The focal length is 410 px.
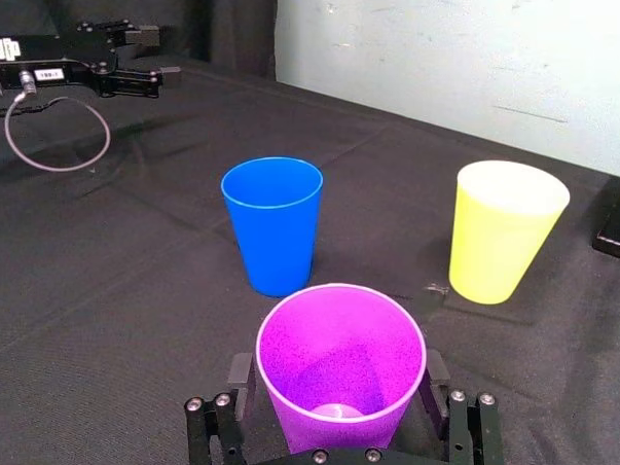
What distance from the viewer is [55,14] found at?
2.322 ft

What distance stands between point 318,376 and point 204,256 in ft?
0.512

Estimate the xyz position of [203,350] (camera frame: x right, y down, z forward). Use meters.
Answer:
(-0.066, 0.073, 0.249)

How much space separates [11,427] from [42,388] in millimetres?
23

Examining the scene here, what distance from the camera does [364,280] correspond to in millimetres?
298

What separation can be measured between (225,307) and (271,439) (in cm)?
9.9

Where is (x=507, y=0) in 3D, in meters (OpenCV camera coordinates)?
(0.311, -0.365, 0.634)

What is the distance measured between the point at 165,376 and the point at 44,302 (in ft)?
0.387

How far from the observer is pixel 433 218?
0.360 m

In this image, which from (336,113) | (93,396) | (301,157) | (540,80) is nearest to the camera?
(93,396)

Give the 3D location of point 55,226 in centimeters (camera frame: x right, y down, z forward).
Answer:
(-22.6, -0.5, 35.6)

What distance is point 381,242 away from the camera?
33.4 cm

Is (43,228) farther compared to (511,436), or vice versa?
(43,228)

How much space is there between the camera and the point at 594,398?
0.722 feet

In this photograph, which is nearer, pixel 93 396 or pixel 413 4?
pixel 93 396

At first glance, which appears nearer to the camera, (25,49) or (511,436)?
(511,436)

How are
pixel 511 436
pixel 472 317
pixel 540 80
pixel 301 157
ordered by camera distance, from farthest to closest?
pixel 540 80
pixel 301 157
pixel 472 317
pixel 511 436

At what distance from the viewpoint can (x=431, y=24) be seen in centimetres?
73.2

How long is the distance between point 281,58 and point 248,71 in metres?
0.145

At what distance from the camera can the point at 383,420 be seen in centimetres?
14.1

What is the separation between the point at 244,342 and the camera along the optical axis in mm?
254

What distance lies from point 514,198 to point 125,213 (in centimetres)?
32.3

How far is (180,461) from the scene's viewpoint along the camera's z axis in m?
0.196
